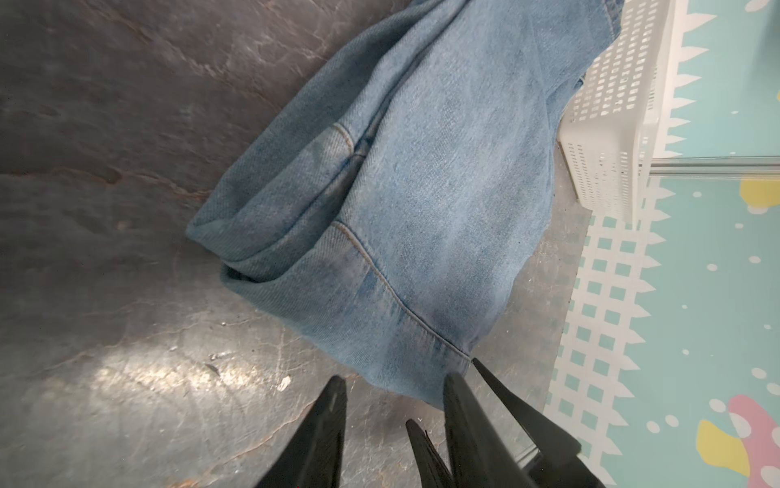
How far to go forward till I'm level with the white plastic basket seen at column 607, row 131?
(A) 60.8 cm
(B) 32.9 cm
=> (B) 32.9 cm
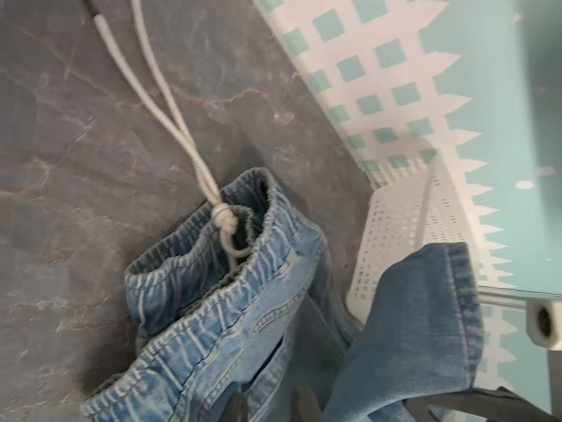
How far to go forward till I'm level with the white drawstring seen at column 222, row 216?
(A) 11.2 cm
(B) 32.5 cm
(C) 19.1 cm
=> (C) 19.1 cm
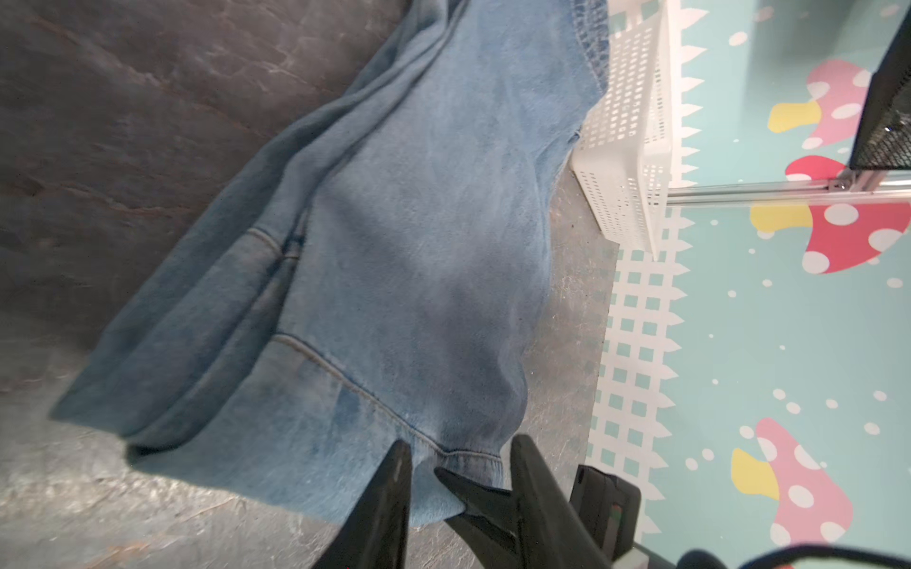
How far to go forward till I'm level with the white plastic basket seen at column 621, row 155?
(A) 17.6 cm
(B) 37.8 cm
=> (B) 37.8 cm
